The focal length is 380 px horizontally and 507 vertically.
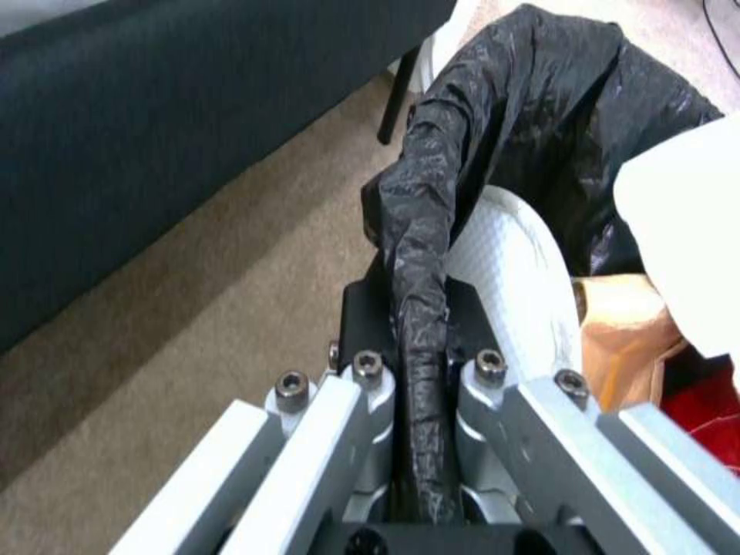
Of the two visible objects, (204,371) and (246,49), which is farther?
(204,371)

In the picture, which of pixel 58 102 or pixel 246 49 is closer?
pixel 58 102

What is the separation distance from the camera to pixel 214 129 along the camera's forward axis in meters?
0.291

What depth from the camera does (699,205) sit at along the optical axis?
6.04 inches

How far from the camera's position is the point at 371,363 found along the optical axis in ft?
0.321

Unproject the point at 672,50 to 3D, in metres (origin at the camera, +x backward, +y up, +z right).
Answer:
(-1.192, 0.540, 0.971)

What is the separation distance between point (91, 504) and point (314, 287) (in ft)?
1.009

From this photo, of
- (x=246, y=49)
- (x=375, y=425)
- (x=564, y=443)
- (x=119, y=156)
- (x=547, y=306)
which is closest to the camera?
(x=564, y=443)

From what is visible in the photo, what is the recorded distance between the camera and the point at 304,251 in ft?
1.840

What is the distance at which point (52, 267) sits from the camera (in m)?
0.241

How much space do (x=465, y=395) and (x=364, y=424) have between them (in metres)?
0.025

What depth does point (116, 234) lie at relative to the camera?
27.0 cm

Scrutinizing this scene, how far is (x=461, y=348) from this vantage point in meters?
0.101

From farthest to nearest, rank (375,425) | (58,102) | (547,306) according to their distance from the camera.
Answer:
(58,102), (547,306), (375,425)

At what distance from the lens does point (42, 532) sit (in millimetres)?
364

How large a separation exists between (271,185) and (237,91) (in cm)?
30.3

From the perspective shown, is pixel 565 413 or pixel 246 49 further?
pixel 246 49

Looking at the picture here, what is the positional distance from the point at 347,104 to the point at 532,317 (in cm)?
61.6

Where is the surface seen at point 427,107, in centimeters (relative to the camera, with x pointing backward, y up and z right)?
(-13.5, 4.5, 2.1)

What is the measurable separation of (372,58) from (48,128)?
31.8cm

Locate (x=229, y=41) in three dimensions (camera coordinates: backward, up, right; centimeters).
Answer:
(-25.8, 12.1, -9.5)

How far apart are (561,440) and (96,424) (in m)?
0.484

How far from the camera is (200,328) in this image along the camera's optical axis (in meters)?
0.477
